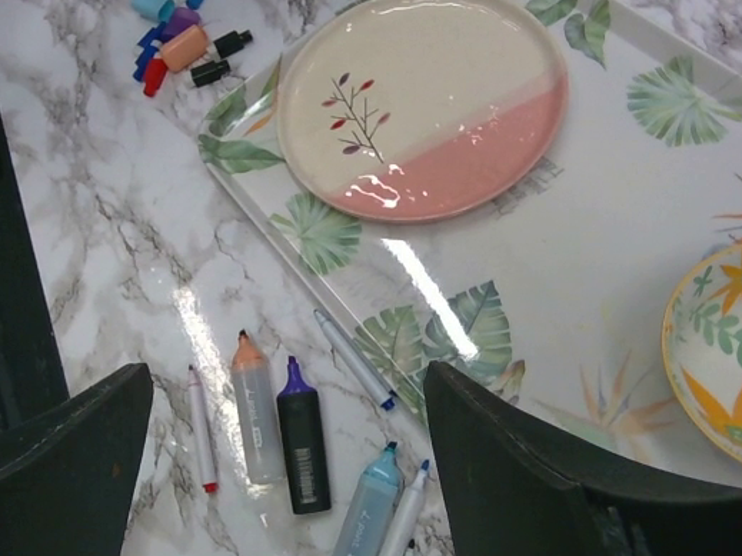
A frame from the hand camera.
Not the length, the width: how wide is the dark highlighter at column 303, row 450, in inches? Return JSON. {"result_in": 1.1}
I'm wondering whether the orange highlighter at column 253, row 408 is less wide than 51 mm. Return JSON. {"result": true}
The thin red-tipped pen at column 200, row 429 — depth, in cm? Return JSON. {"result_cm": 37.4}
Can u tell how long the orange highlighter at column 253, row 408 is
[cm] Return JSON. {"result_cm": 10.5}
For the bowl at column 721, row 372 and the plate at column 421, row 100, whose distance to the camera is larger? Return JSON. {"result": "plate"}
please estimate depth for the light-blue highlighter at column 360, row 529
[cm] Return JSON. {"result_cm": 32.5}
